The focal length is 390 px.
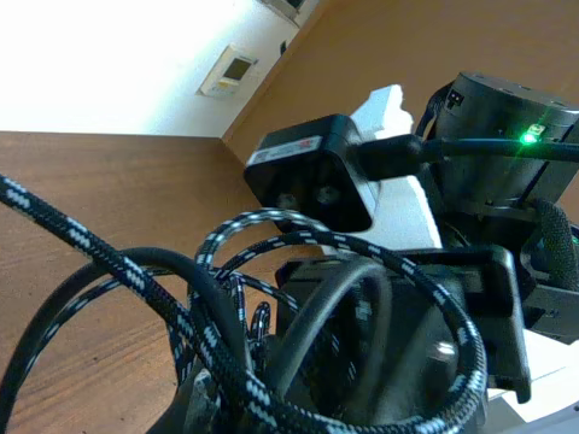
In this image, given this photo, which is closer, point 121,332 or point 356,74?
point 121,332

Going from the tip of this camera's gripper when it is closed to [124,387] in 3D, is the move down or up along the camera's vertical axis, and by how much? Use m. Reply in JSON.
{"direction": "down", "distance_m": 0.166}

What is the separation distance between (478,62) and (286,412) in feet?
3.23

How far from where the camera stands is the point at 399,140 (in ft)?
0.48

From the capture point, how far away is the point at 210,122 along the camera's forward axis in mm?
1049

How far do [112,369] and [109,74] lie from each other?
1.616 feet

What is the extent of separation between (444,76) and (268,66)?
0.43 meters

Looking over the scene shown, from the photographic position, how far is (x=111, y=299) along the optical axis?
511 mm

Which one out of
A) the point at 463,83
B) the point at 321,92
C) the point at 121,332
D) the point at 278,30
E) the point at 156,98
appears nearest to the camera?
the point at 463,83

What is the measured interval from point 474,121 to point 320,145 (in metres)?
0.10

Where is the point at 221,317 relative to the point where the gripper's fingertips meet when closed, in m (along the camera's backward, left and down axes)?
(0.016, 0.004, -0.013)

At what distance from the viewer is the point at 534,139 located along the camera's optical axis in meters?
0.19

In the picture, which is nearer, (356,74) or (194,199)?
(194,199)

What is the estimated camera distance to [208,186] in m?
0.91

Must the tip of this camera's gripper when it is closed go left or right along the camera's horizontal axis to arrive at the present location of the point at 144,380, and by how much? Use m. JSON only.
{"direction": "left", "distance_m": 0.169}

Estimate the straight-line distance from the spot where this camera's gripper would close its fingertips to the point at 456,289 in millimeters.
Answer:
90

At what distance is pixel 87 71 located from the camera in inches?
24.32

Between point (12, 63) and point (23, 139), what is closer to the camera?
point (12, 63)

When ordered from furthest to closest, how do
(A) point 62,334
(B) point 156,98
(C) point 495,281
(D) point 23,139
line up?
(B) point 156,98
(D) point 23,139
(A) point 62,334
(C) point 495,281

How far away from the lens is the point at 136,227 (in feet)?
2.12

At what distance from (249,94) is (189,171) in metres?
0.32

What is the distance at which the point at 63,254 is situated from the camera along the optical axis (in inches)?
19.96

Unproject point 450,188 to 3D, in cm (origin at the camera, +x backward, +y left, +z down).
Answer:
(-21.1, -8.3, -1.5)

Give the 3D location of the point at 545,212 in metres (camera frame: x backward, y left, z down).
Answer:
(-0.217, -0.134, -0.002)

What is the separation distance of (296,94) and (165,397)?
0.82 m

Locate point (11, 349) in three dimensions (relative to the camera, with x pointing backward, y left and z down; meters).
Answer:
(-0.384, 0.293, 0.140)

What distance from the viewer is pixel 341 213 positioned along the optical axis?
15.8 cm
